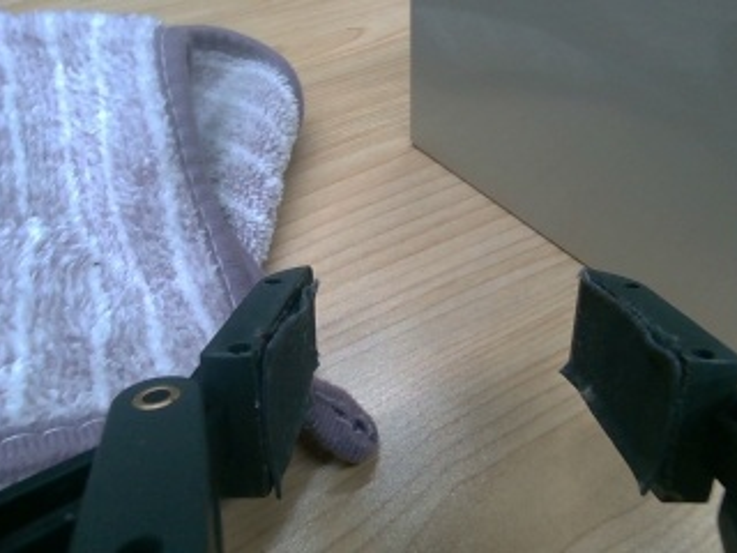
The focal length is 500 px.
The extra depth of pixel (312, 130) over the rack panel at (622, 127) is 0.084 metres.
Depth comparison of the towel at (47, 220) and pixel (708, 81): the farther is the towel at (47, 220).
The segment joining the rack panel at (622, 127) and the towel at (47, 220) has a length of 0.138 metres.
